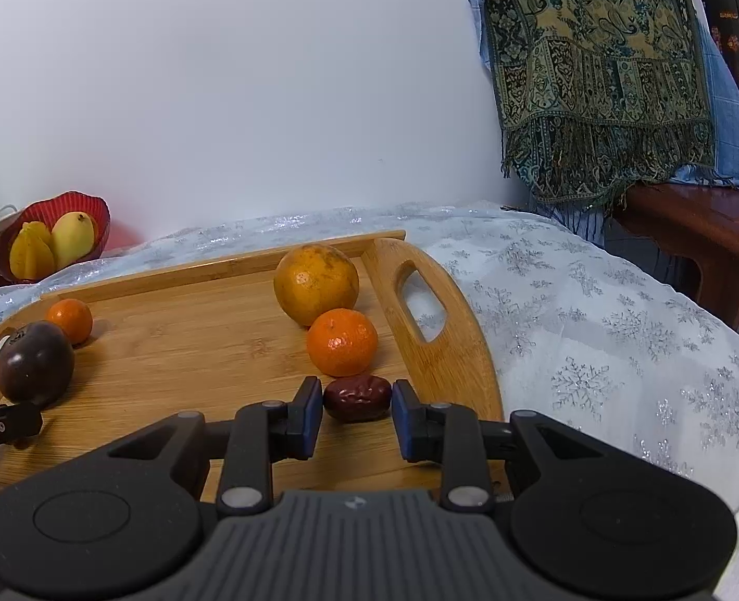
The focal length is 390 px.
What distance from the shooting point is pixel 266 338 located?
23.6 cm

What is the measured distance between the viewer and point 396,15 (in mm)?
529

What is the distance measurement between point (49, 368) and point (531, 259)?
39.3cm

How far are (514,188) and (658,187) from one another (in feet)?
0.942

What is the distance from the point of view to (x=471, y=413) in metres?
0.094

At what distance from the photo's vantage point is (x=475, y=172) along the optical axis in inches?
26.58

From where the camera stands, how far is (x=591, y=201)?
557 mm

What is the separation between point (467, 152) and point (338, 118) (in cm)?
24.0

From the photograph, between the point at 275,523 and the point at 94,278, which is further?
the point at 94,278

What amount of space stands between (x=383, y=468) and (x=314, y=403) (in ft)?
0.165

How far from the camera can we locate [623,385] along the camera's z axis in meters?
0.181

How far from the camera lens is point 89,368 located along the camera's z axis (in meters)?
0.215

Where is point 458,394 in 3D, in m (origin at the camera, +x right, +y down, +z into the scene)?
(0.039, 0.041, 0.163)

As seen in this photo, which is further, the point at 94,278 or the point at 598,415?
the point at 94,278

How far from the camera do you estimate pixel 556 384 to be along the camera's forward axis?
7.40 inches

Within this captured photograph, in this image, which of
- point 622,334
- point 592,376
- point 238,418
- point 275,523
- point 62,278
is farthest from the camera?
point 62,278

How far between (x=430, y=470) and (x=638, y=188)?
1.972 ft

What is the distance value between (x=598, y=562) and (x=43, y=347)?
26.5cm

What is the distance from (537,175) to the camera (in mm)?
518

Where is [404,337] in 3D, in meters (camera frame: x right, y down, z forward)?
(0.020, 0.021, 0.219)

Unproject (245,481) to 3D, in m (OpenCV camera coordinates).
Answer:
(-0.022, 0.033, 0.062)

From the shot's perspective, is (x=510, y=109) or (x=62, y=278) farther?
(x=510, y=109)

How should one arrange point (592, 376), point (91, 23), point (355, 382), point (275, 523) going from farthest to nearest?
point (91, 23), point (592, 376), point (355, 382), point (275, 523)
